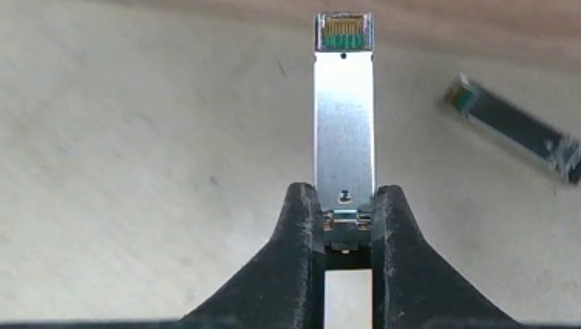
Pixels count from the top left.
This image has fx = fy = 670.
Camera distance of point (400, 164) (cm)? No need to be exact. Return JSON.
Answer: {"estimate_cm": 25}
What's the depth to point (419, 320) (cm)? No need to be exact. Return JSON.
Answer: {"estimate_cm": 8}
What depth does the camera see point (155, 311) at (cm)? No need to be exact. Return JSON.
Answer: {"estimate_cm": 26}
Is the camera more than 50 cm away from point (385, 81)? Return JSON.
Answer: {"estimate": false}
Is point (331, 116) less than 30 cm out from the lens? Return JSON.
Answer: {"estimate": true}
